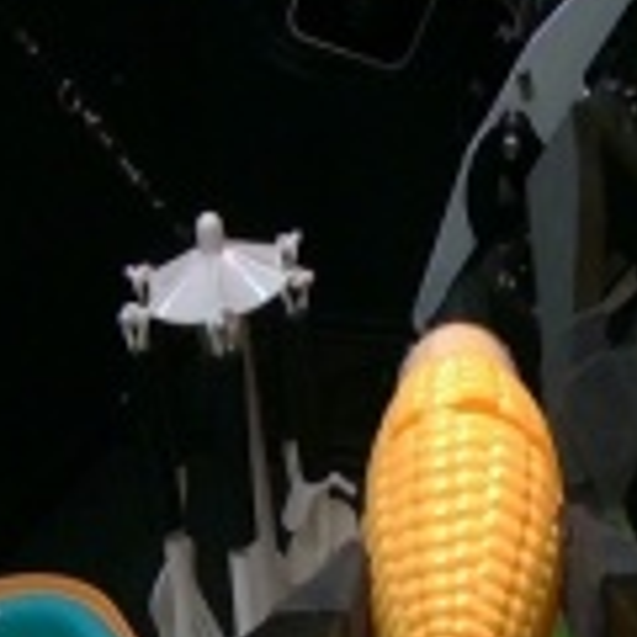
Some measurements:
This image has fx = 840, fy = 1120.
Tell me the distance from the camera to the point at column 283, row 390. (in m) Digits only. 0.330
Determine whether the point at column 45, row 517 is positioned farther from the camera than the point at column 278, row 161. no
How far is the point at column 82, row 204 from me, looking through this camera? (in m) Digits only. 0.673
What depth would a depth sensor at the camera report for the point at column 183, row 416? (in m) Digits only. 0.329
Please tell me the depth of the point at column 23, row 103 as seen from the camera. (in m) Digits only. 0.624
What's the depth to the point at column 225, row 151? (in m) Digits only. 0.791
